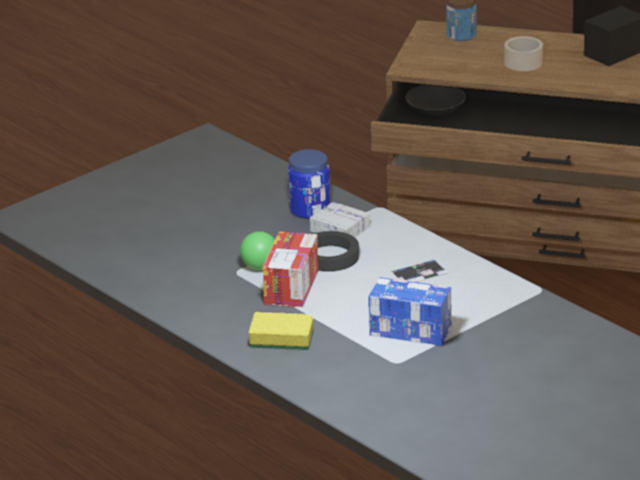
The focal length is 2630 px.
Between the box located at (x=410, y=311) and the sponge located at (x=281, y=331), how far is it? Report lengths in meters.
0.22 m
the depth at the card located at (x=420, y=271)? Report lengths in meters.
4.59 m
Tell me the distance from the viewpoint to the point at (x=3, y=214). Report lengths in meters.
4.82 m
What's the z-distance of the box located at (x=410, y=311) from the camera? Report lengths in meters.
4.36 m
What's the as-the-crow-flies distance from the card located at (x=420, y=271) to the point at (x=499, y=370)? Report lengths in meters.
0.35 m
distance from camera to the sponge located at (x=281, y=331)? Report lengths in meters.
4.37 m
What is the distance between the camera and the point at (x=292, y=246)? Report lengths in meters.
4.53 m
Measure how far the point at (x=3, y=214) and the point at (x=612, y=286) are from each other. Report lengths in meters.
1.94 m
